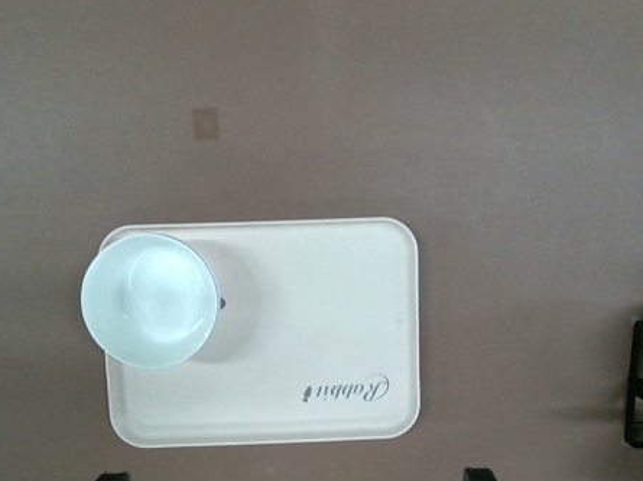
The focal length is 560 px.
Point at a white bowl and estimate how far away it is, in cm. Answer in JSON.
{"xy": [149, 291], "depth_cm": 53.0}
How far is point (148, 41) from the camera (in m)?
0.523
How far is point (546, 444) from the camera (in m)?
0.577
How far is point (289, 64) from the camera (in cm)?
52.8
